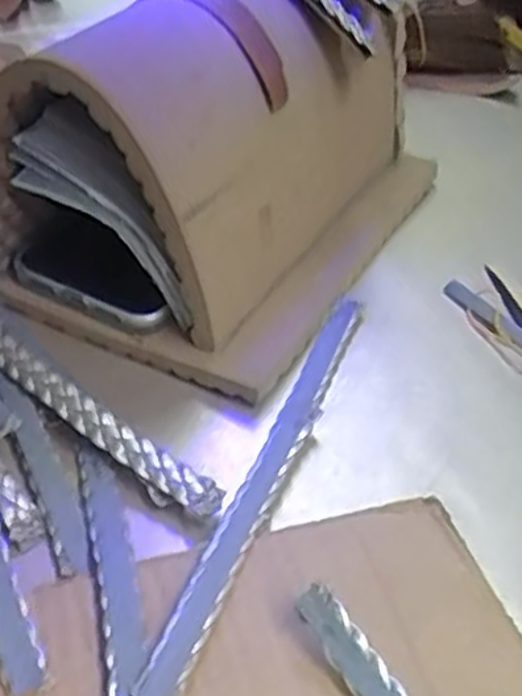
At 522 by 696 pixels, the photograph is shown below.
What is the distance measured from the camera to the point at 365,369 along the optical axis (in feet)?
1.146

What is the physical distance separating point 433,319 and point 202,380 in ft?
0.377

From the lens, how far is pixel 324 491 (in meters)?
0.299

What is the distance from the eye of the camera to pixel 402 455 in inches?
12.42

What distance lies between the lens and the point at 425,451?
31.8 centimetres

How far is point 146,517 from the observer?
288 mm

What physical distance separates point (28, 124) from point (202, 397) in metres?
0.127

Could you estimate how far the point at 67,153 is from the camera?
0.322m

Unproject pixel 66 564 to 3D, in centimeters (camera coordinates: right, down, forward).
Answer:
(-6.4, 7.1, 26.9)

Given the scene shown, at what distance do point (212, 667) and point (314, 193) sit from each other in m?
0.213

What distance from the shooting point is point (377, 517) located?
0.288 m

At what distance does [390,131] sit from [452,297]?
0.106m

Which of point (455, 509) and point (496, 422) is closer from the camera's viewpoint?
point (455, 509)

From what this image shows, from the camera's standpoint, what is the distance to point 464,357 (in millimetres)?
360

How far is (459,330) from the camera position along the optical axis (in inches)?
14.76

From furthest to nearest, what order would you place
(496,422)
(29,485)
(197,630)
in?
(496,422) → (29,485) → (197,630)

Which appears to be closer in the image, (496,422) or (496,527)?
(496,527)

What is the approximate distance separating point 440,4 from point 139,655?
1.618 ft

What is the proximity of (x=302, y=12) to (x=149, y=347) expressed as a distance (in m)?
0.159

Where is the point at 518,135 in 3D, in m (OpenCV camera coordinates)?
(0.154, -0.127, 0.499)

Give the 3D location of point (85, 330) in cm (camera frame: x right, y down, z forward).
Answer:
(-7.4, -0.7, 35.1)

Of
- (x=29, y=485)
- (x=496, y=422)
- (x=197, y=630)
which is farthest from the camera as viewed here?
(x=496, y=422)
